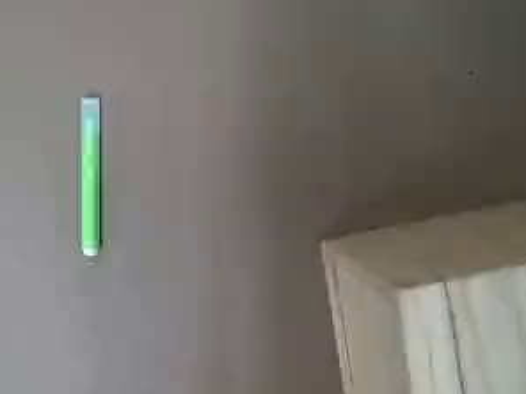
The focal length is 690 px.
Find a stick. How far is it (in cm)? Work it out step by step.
Position in the image: (93, 178)
Edge pixels: (90, 96), (90, 258)
Span in pixels = 258 - 96 = 162 px
Actual span ≈ 13.7 cm
Distance from the camera = focal length * actual span / span in pixels = 690 * 13.7 / 162 = 58.4 cm
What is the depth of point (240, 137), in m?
0.585
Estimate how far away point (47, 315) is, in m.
0.612
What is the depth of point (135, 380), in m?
0.623
